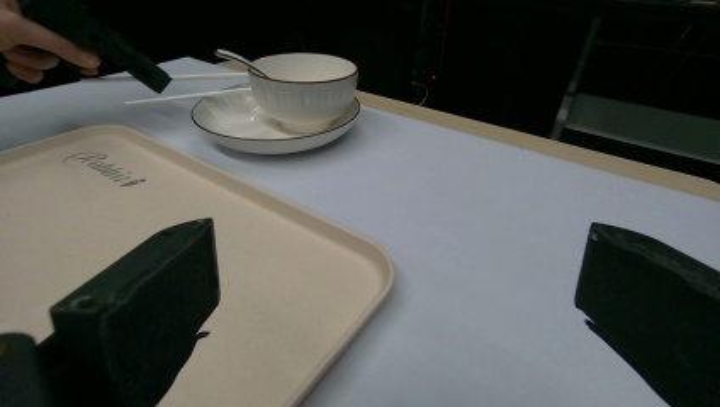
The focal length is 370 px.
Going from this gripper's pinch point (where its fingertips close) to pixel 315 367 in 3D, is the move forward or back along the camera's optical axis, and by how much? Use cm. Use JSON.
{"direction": "forward", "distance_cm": 7.8}

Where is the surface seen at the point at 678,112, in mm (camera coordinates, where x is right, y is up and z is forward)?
(1135, 322, 1303)

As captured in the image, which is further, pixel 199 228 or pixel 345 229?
pixel 345 229

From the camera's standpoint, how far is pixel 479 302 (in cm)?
22.8

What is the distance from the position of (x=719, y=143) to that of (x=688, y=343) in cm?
165.1

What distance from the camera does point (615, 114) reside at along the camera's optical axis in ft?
4.49

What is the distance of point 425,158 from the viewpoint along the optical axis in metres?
0.37

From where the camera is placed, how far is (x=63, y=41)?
338mm

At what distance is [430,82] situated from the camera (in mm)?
1626

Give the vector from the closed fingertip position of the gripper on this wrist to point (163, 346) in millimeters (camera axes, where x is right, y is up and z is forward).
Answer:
(-47, -21, -41)

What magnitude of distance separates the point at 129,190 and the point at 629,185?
44.7 centimetres

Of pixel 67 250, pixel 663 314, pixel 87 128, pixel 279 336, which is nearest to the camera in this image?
pixel 663 314

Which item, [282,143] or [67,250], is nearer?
[67,250]

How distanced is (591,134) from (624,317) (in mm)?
1589

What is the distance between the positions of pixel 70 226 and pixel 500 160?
0.38m

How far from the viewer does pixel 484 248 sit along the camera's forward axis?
267 millimetres

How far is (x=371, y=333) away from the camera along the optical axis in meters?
0.21

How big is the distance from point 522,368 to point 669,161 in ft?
4.96

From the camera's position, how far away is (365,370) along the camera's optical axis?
0.630 feet

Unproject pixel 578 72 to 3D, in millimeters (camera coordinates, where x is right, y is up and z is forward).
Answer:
(791, 475, 1325)

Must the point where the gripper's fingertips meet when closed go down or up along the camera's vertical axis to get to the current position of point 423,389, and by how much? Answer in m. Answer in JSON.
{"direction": "down", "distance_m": 0.087}

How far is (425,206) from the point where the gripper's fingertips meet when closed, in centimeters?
20.1

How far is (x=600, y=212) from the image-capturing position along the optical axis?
0.30m

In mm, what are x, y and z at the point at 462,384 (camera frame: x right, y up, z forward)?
(52, -92, 186)

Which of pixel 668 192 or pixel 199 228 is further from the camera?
pixel 668 192

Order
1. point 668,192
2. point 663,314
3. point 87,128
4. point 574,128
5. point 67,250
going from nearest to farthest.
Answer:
1. point 663,314
2. point 67,250
3. point 668,192
4. point 87,128
5. point 574,128

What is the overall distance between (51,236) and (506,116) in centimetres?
160.8
